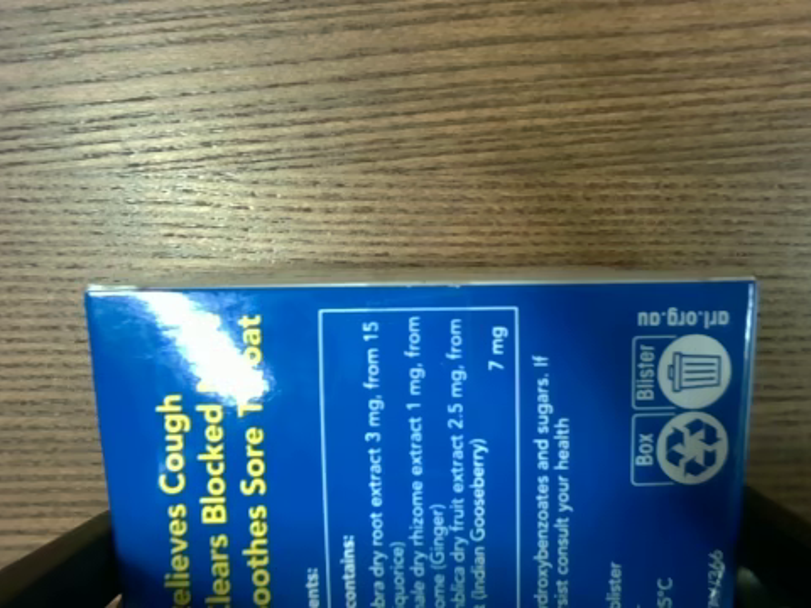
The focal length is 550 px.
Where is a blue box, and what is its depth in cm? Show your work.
Location: (455, 441)
Edges: (102, 440), (745, 440)
Apparent size = 745 - 102 = 643 px
Actual size ~ 7.9 cm
Depth = focal length * actual size / apparent size = 550 * 7.9 / 643 = 6.8 cm
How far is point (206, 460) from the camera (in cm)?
6.7
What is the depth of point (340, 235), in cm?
9.3
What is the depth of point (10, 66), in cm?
9.1
